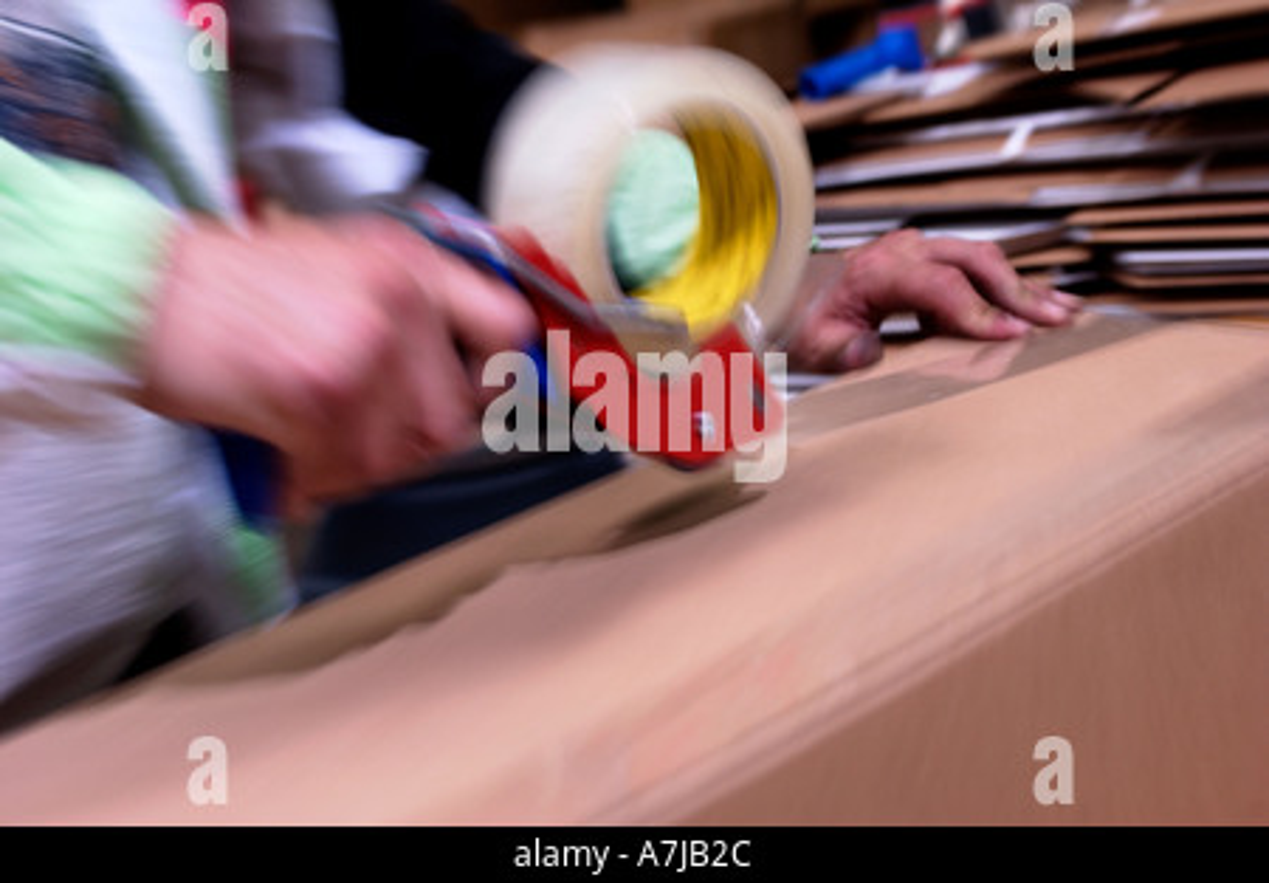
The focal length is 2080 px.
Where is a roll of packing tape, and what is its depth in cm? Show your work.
Location: (728, 176)
Edges: (511, 108), (807, 241)
Size in pixels = sqrt((807 - 511)^2 + (241 - 108)^2) = 325 px
True size ≈ 12.1 cm
Distance = focal length * true size / size in pixels = 2080 * 12.1 / 325 = 77.4 cm
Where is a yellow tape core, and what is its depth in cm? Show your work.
Location: (723, 224)
Edges: (706, 337), (737, 117)
Size in pixels = sqrt((737 - 706)^2 + (337 - 117)^2) = 222 px
True size ≈ 8.7 cm
Distance = focal length * true size / size in pixels = 2080 * 8.7 / 222 = 81.5 cm
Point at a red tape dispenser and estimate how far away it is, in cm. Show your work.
Location: (627, 354)
Edges: (390, 210), (757, 444)
Size in pixels = sqrt((757 - 390)^2 + (444 - 210)^2) = 435 px
True size ≈ 14.6 cm
Distance = focal length * true size / size in pixels = 2080 * 14.6 / 435 = 69.8 cm
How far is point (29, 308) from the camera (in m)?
0.60
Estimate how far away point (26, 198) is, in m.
0.61
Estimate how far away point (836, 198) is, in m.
1.21
